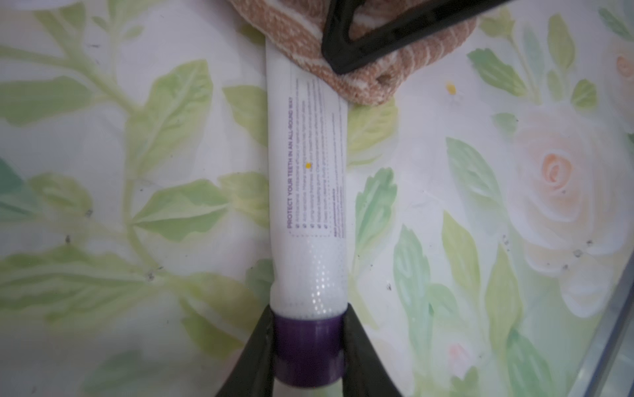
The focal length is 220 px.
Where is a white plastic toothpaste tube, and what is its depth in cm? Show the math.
Location: (307, 108)
Edges: (270, 214), (344, 212)
Apparent span = sqrt((344 - 270)**2 + (214 - 212)**2) = 74 px
True span ~ 3.3 cm
Depth = focal length * true span / apparent span = 220 * 3.3 / 74 = 9.8 cm
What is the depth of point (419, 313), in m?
0.11
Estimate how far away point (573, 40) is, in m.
0.18
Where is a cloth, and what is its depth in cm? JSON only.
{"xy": [291, 21], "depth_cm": 10.3}
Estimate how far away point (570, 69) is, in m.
0.18
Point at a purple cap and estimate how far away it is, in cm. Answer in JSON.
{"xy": [309, 364], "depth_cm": 7.6}
